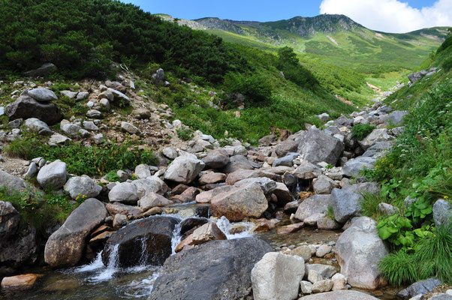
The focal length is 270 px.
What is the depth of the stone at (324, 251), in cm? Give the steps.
Opposite edges: (315, 255), (331, 245)
Real size ≈ 36.6 cm
Size in pixels = √((331 - 315)² + (255 - 245)²) = 19 px
Depth = focal length · real size / size in pixels = 270 · 36.6 / 19 = 520.1 cm
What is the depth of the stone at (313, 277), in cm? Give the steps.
Opposite edges: (306, 277), (322, 277)
Real size ≈ 25.4 cm
Size in pixels = 322 - 306 = 16 px
Depth = focal length · real size / size in pixels = 270 · 25.4 / 16 = 428.6 cm
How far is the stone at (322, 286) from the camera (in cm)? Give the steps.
Opposite edges: (311, 288), (333, 284)
Real size ≈ 33.7 cm
Size in pixels = √((333 - 311)² + (288 - 284)²) = 22 px
Depth = focal length · real size / size in pixels = 270 · 33.7 / 22 = 413.6 cm
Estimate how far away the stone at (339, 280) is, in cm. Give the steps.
Opposite edges: (338, 272), (338, 290)
Real size ≈ 27.5 cm
Size in pixels = 290 - 272 = 18 px
Depth = focal length · real size / size in pixels = 270 · 27.5 / 18 = 412.5 cm
